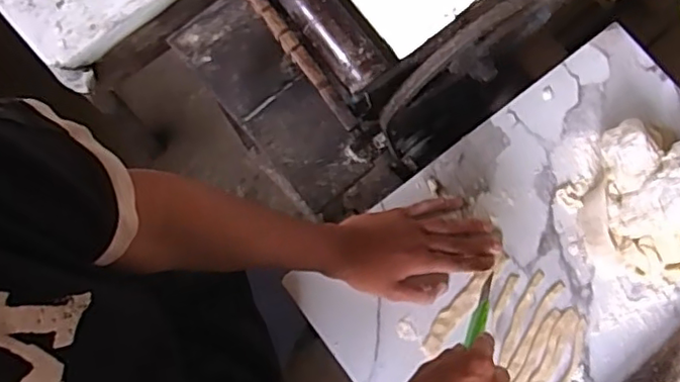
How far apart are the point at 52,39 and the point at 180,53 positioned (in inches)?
7.57

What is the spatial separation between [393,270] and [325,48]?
0.262m

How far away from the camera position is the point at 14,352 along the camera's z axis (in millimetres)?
310

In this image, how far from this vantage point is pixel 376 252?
607mm

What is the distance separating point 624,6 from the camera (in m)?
1.091

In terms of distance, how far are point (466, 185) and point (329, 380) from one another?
30.32 inches

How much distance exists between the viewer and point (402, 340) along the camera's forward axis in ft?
2.079

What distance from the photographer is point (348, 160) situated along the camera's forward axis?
2.918 ft

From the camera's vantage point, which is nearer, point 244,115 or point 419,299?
point 419,299

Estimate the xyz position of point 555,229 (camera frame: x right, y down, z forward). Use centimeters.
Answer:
(23.1, 4.2, 64.9)

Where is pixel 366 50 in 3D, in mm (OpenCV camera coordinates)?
(30, -157, 677)

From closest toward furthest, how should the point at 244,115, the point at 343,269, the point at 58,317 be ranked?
the point at 58,317
the point at 343,269
the point at 244,115

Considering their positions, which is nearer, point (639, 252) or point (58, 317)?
point (58, 317)

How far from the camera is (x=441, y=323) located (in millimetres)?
636

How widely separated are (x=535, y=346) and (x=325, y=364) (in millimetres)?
730

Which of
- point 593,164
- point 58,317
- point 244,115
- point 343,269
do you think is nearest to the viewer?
point 58,317

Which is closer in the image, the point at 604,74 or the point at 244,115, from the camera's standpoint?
the point at 604,74

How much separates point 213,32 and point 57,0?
24.8 centimetres

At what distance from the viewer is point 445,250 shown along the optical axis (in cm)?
62.8

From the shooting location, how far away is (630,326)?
2.082ft

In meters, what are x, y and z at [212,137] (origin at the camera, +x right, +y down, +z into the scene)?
(-0.314, -0.132, 1.527)

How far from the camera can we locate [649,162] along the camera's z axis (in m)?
0.614

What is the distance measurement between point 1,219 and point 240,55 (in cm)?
65.7
